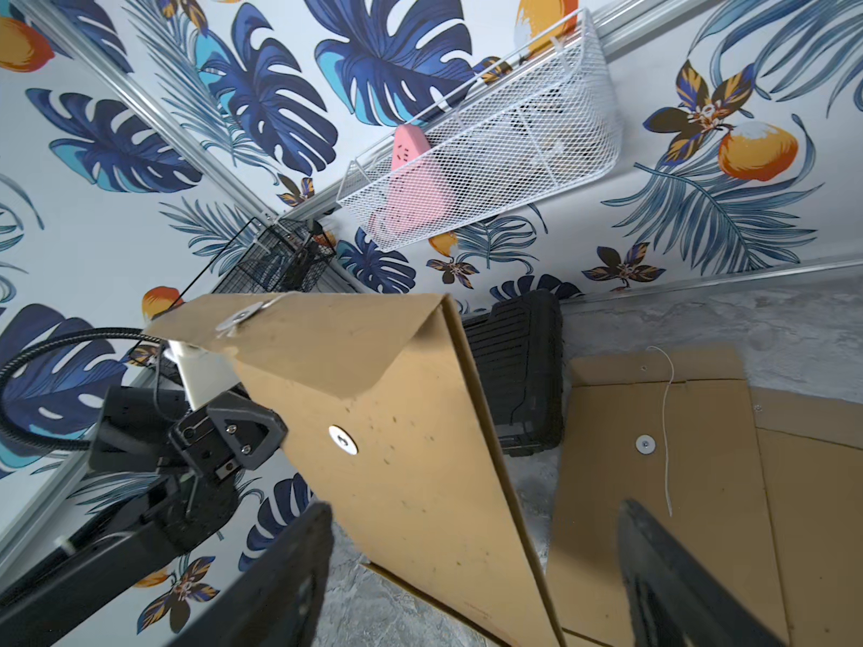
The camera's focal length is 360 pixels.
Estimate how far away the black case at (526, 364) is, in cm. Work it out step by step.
Physical size ≈ 27.7 cm
Edges: (506, 300), (552, 447)
Size in the image = √((552 - 506)² + (447 - 300)²) = 154 px
Depth = focal length · physical size / size in the image = 360 · 27.7 / 154 = 64.8 cm
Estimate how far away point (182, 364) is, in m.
0.307
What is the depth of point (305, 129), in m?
0.627
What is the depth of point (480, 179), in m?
0.467
